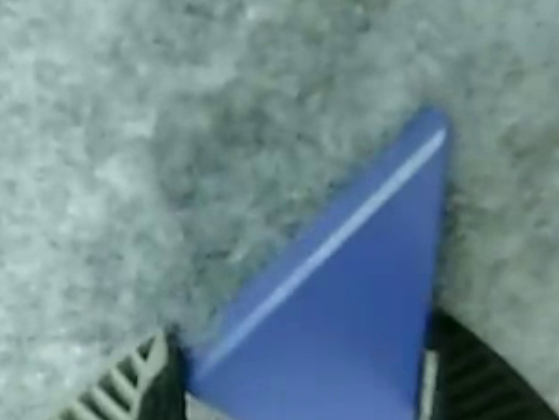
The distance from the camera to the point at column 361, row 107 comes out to 105 mm.
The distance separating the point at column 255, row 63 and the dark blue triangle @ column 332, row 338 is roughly 37 mm.
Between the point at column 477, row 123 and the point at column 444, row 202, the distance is 11 mm.
